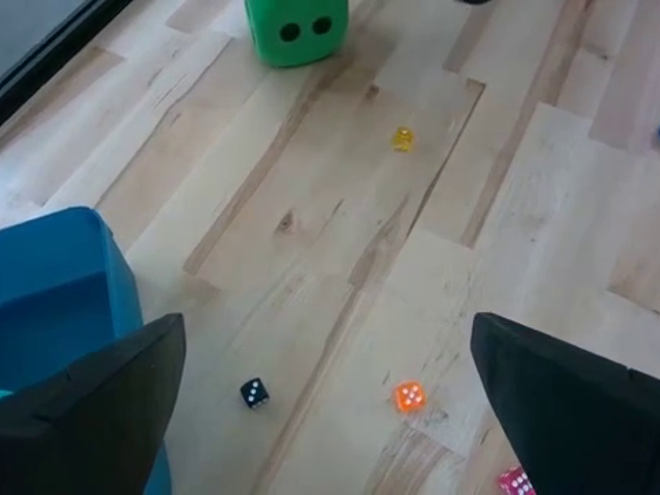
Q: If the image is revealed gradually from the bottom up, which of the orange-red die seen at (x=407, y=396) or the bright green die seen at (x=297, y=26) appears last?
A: the bright green die
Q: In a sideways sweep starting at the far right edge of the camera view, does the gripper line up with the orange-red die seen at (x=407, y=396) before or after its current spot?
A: before
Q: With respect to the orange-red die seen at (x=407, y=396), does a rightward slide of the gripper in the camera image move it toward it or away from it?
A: toward it
